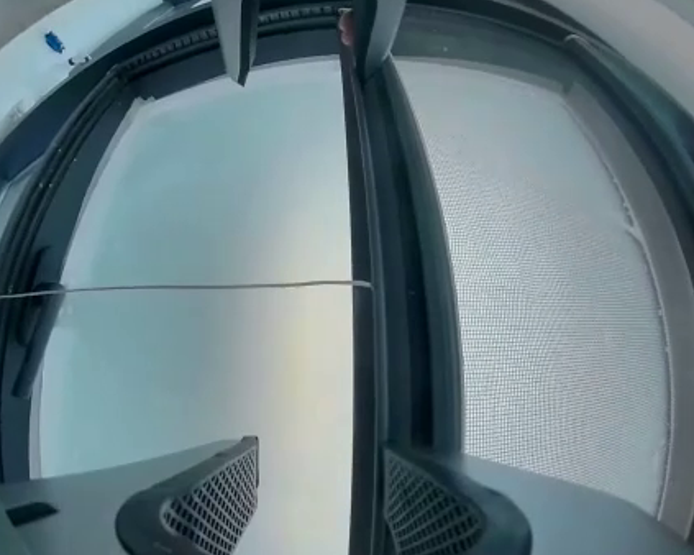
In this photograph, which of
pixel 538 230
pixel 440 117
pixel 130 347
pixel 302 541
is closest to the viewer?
pixel 302 541

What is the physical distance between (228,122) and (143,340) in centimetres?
27.5

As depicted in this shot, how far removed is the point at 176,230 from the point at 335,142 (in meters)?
0.18

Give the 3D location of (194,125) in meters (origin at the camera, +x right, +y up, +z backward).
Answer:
(-0.195, 0.213, -0.278)

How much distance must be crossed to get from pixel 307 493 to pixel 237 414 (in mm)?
76

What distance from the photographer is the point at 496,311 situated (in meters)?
0.18

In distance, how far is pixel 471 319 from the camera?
18.0 centimetres

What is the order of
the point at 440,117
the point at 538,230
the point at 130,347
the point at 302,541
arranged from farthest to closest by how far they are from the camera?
the point at 440,117
the point at 538,230
the point at 130,347
the point at 302,541

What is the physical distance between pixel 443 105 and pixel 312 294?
0.29 meters

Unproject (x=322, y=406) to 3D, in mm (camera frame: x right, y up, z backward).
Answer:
(-15, -87, -153)

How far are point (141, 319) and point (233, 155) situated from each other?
196 mm

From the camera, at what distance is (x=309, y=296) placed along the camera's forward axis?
0.18 meters

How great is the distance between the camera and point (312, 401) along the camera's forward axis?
0.506ft

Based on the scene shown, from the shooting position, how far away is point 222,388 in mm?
155

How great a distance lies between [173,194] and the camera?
22.8cm

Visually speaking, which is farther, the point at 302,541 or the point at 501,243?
the point at 501,243

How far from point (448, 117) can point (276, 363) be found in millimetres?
326

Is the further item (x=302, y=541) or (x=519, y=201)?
(x=519, y=201)

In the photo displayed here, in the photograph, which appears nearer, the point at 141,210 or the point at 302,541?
the point at 302,541

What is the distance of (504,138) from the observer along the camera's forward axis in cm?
26.5

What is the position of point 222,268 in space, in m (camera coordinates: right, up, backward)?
(-0.104, 0.010, -0.193)

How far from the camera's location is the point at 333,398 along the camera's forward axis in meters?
0.15

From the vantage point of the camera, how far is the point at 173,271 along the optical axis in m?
0.19
